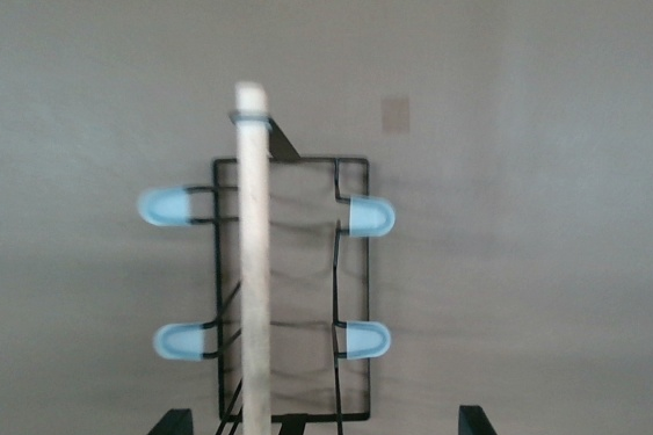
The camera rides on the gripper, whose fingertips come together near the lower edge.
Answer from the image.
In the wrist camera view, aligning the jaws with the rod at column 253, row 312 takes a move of 0.04m to the left and 0.03m up.
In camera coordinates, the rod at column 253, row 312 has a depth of 0.21m.
